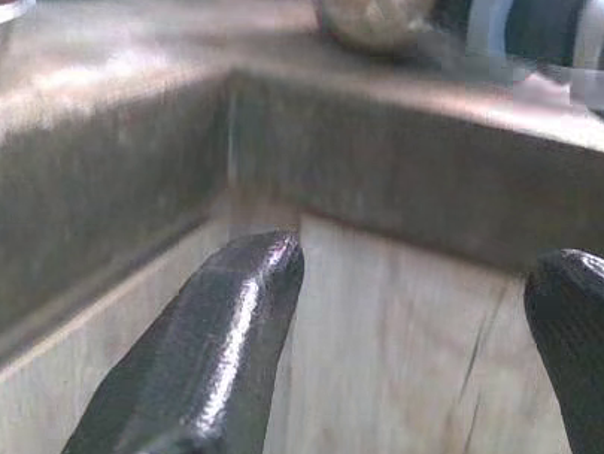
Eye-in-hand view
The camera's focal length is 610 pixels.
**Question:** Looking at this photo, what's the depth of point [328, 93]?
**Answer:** 32.0 cm.

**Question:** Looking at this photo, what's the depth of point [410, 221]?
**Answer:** 33.0 cm.

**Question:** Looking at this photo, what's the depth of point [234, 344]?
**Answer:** 6.8 cm.

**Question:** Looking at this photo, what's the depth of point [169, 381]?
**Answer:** 6.4 cm.

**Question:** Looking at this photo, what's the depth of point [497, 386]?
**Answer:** 38.0 cm.

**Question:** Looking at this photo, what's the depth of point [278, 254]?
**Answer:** 9.1 cm.

